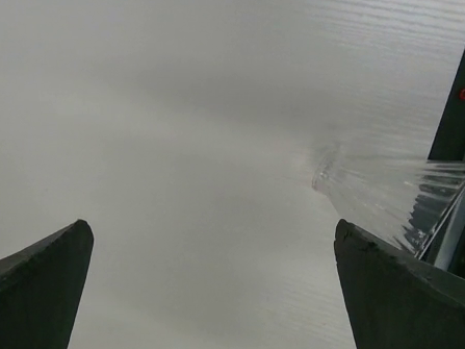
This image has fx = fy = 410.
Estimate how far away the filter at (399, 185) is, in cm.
27.8
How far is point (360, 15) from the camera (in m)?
0.263
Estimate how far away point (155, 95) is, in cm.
31.6
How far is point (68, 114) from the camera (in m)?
0.342
